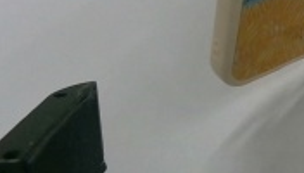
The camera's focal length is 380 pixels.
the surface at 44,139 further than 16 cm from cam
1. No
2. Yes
1
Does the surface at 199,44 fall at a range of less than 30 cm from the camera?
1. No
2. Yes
2
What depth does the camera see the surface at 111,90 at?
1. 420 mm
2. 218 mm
2
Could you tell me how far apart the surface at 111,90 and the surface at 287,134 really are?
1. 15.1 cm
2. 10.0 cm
2
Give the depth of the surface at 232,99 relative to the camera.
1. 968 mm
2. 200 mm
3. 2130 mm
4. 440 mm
2
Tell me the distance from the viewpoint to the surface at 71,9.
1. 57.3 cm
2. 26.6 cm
2
